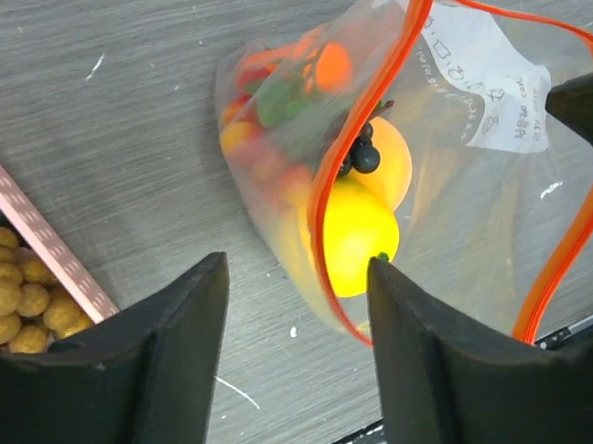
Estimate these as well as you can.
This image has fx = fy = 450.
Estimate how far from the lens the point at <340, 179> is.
about 11.4 inches
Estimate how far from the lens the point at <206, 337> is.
about 4.7 inches
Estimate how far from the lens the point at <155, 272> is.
about 14.3 inches
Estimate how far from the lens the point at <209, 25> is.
about 14.2 inches
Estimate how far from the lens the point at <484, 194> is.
about 17.4 inches
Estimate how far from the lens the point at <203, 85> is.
about 14.3 inches
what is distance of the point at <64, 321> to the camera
about 11.7 inches
